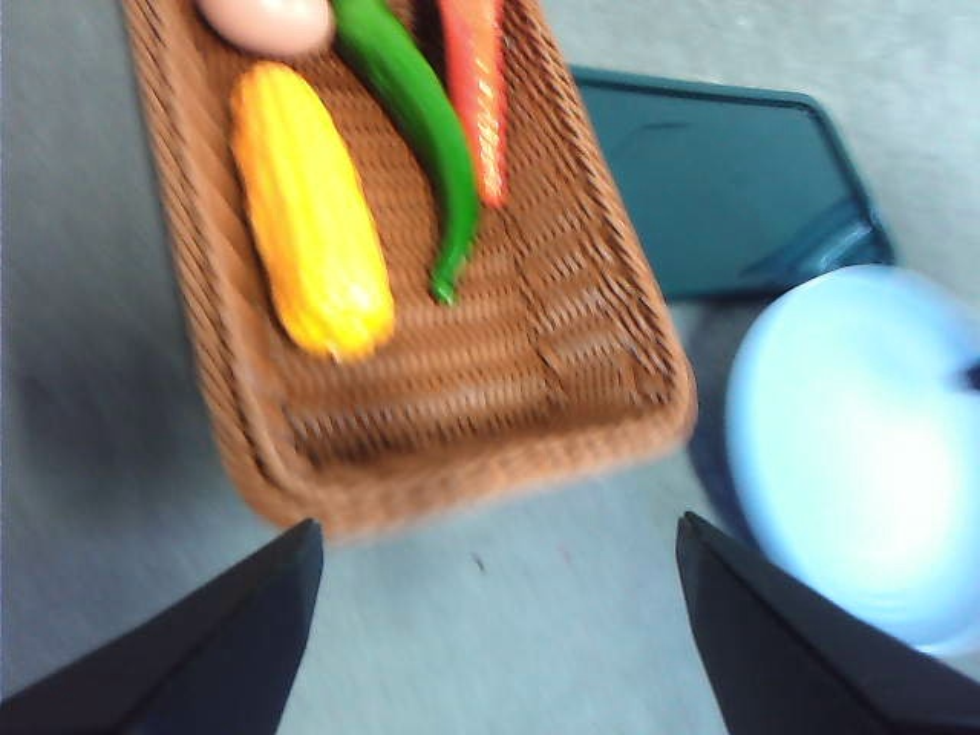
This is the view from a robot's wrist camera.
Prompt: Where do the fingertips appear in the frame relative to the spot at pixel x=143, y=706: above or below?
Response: above

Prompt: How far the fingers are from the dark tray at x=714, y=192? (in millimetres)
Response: about 401 millimetres

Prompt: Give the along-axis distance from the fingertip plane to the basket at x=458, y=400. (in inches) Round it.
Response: about 7 inches

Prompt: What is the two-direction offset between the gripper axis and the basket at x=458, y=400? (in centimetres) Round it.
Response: 2 centimetres left, 5 centimetres down

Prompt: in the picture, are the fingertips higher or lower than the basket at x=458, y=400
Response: lower

